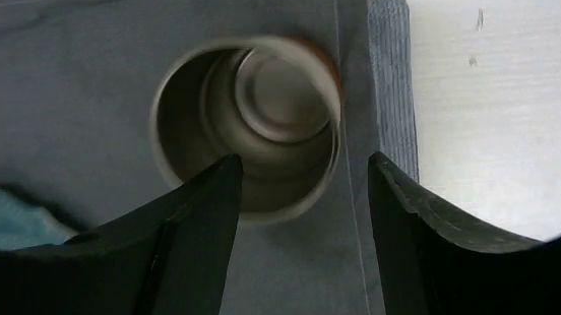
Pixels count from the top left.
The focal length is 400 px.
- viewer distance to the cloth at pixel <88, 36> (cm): 25.5
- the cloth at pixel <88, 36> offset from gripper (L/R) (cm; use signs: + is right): -14.1
